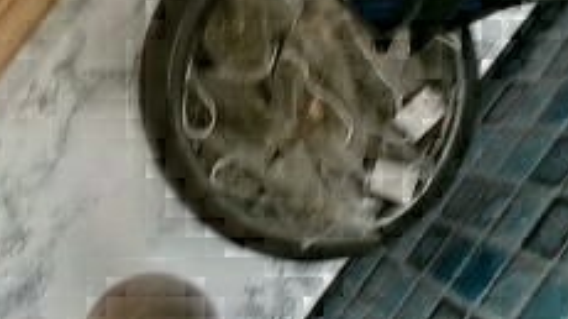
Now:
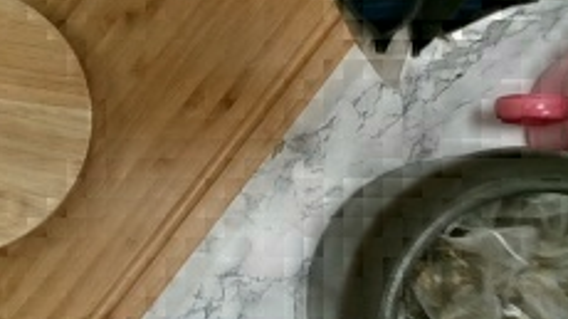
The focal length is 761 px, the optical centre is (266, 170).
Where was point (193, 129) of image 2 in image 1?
out of view
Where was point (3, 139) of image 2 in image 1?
out of view
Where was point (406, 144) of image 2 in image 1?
out of view
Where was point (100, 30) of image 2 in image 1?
out of view
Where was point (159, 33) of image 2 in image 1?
out of view
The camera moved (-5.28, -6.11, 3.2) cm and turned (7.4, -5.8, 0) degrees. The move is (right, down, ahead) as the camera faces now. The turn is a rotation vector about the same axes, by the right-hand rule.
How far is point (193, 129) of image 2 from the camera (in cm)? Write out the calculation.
Match in image 1: out of view, so can't triangulate
Depth by eye ≈ 42.3 cm
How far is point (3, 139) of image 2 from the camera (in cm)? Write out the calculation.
Match in image 1: out of view, so can't triangulate
Depth by eye ≈ 39.4 cm
